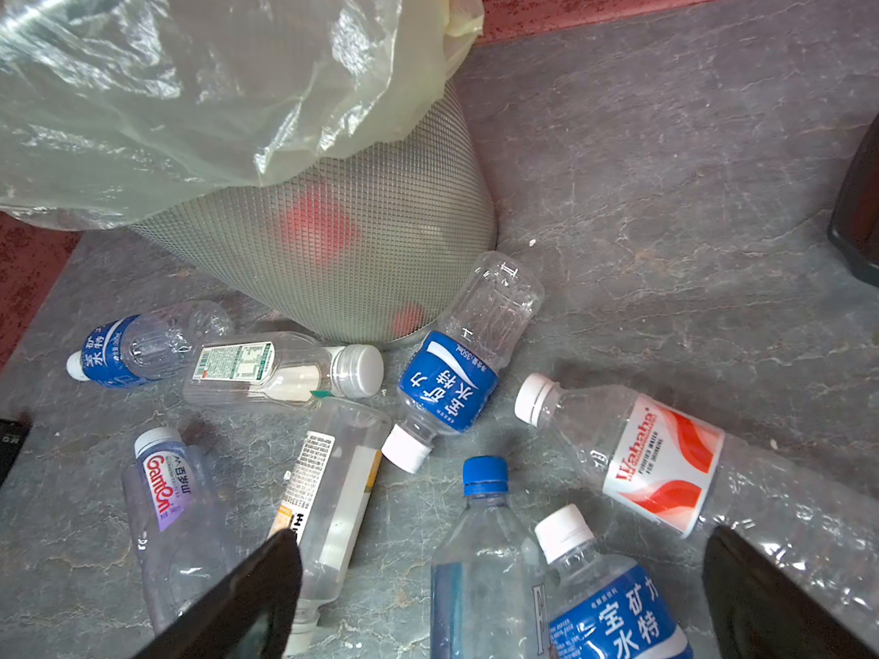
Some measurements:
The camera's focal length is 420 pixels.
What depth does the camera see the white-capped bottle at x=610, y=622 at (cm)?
20.5cm.
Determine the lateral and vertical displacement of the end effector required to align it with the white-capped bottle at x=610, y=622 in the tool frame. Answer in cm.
5.8cm to the right, 13.2cm down.
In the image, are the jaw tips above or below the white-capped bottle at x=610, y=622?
Above.
